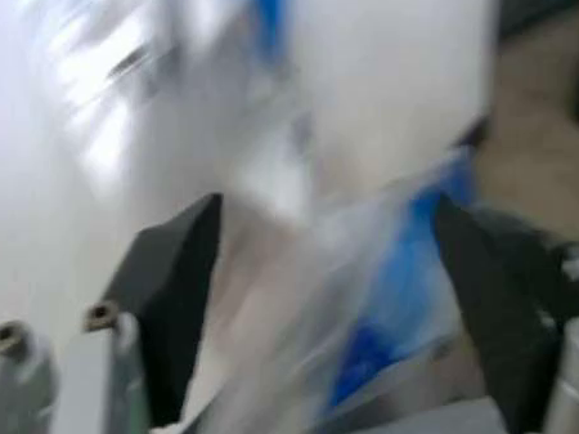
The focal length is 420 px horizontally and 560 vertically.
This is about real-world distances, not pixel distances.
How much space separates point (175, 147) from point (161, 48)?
5.9 cm

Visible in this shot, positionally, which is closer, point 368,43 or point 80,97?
point 80,97

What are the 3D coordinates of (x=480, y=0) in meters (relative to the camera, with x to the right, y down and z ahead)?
(0.291, -0.247, 0.631)

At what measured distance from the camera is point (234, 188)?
0.403m

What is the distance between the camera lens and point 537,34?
1.011 meters

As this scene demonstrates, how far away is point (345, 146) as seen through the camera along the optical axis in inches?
22.70

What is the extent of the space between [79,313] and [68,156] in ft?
0.437

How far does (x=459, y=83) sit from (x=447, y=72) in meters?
0.046

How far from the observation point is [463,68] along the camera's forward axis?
26.44 inches

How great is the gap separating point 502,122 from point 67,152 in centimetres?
82.0

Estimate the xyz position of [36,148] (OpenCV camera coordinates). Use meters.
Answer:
(-0.215, -0.044, 0.355)

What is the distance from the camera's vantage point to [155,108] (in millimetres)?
328

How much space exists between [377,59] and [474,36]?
212 millimetres

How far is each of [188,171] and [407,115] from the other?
38.9cm

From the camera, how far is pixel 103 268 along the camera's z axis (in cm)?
43.2

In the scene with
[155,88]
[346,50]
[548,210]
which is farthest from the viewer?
[548,210]

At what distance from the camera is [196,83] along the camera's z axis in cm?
33.9

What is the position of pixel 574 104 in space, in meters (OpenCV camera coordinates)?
(0.586, -0.173, 0.848)

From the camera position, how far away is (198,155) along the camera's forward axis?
0.361 m

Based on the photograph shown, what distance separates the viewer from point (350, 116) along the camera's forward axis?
22.04 inches

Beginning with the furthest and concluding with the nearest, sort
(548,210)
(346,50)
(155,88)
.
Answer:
(548,210) → (346,50) → (155,88)

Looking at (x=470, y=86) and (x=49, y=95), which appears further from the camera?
(x=470, y=86)

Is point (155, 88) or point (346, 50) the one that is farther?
point (346, 50)
